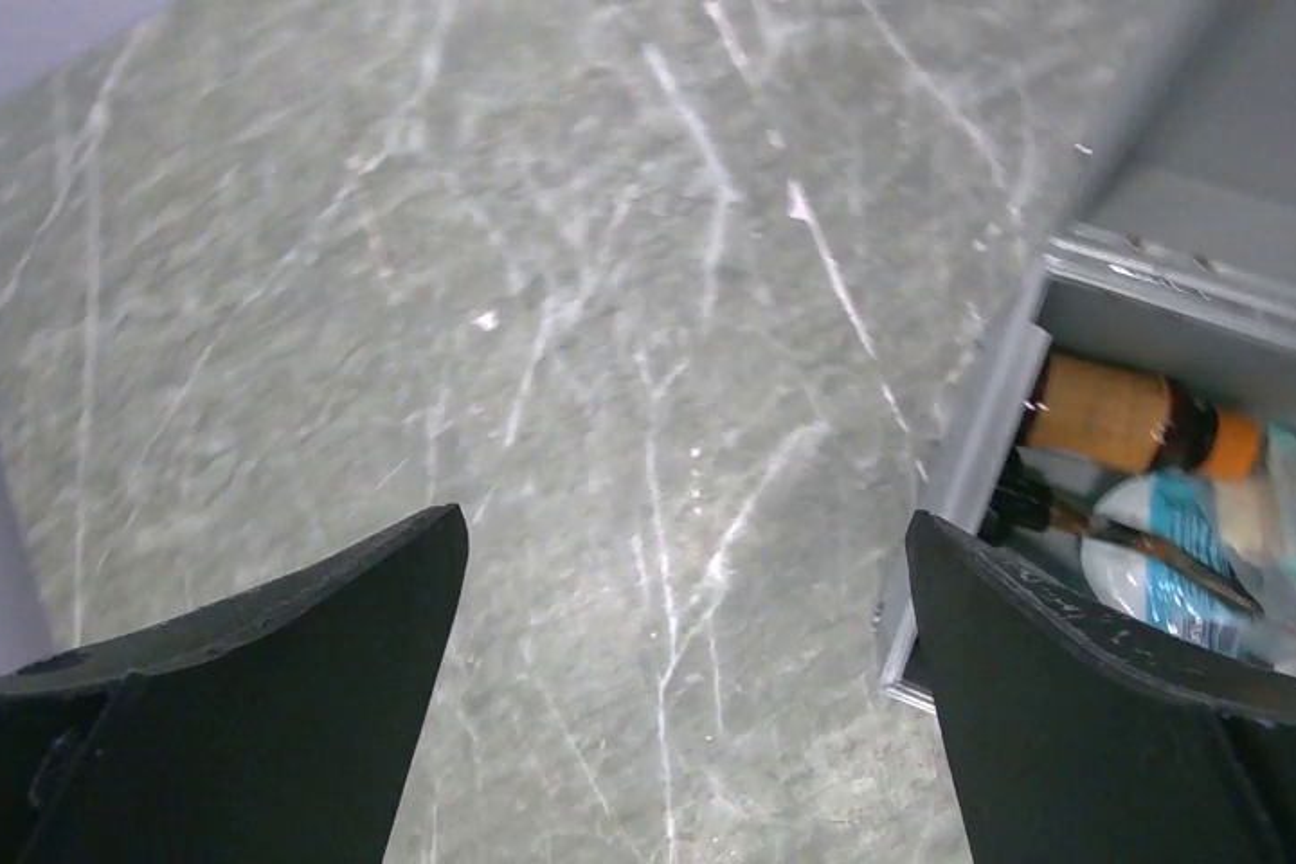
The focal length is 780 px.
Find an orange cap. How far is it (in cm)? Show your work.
Pixel: (1230, 463)
Opposite edges: (1222, 479), (1245, 416)
Size in pixels = sqrt((1245 - 1222)^2 + (479 - 416)^2) = 67 px
Actual size: about 2.8 cm
Depth = focal length * actual size / size in pixels = 780 * 2.8 / 67 = 32.6 cm
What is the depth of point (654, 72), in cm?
41.5
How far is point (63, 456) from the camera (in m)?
0.465
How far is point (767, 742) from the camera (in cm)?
38.4
